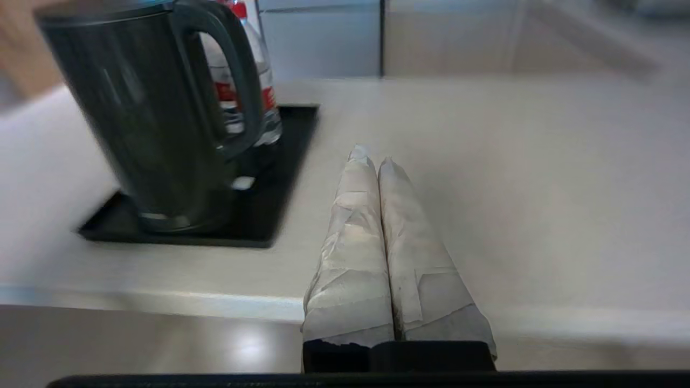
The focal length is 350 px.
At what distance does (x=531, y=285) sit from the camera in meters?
0.336

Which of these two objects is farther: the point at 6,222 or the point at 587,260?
the point at 6,222

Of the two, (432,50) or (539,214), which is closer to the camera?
(539,214)

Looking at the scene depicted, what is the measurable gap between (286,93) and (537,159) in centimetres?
49.4

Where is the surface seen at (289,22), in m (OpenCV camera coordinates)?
(-0.293, -0.885, 1.758)

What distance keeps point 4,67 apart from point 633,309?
2.505 meters

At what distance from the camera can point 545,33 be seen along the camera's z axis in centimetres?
146.9

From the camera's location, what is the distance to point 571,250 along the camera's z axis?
36.9 centimetres

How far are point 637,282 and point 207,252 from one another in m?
0.447

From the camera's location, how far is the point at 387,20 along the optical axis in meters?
1.822

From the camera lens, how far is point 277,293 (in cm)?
34.4

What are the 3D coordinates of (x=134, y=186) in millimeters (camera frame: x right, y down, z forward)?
(-227, -9, 367)

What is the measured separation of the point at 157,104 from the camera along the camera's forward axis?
319mm

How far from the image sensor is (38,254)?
0.398 metres

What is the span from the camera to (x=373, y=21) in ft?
5.683

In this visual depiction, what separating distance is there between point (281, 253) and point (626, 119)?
0.623 m

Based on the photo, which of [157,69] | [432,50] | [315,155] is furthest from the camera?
[432,50]

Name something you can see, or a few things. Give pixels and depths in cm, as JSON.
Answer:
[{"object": "kettle", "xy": [146, 113], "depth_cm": 31.9}]
